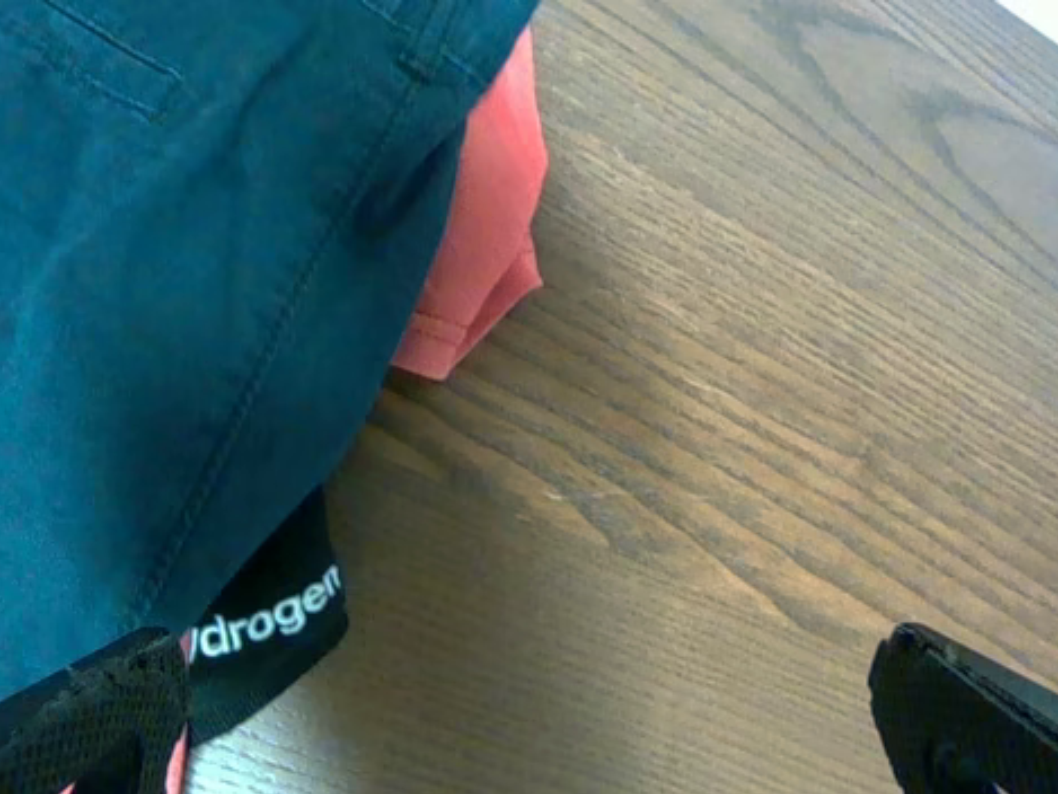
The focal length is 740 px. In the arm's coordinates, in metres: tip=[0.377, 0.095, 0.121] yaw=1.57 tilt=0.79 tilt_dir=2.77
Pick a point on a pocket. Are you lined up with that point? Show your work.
Pocket: at (80, 41)
Spot straight below the gripper: (377, 632)
Offset right in the picture ≈ -0.090 m
Offset up in the picture ≈ 0.144 m
Picture right, in the arm's axes = (cos(yaw), sin(yaw)) = (cos(1.57), sin(1.57)) = (0.001, 1.000)
Picture up, in the arm's axes = (-sin(yaw), cos(yaw)) = (-1.000, 0.001)
Move = offset right × picture right + offset up × picture up = -0.090 × (0.001, 1.000) + 0.144 × (-1.000, 0.001) = (-0.144, -0.090) m
Target = tip + move = (0.377, 0.095) + (-0.144, -0.090) = (0.233, 0.005) m
Distance to move = √((-0.144)² + (-0.090)²) = 0.170 m
Lined up (within 0.02 m)? 0.170 ≥ 0.02, so no
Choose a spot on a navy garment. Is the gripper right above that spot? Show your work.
Navy garment: at (129, 181)
Spot straight below the gripper: (377, 632)
Offset right in the picture ≈ -0.073 m
Offset up in the picture ≈ 0.107 m
Picture right, in the arm's axes = (cos(yaw), sin(yaw)) = (cos(1.57), sin(1.57)) = (0.001, 1.000)
Picture up, in the arm's axes = (-sin(yaw), cos(yaw)) = (-1.000, 0.001)
Move = offset right × picture right + offset up × picture up = -0.073 × (0.001, 1.000) + 0.107 × (-1.000, 0.001) = (-0.107, -0.073) m
Target = tip + move = (0.377, 0.095) + (-0.107, -0.073) = (0.270, 0.022) m
Distance to move = √((-0.107)² + (-0.073)²) = 0.130 m
Lined up (within 0.02 m)? 0.130 ≥ 0.02, so no
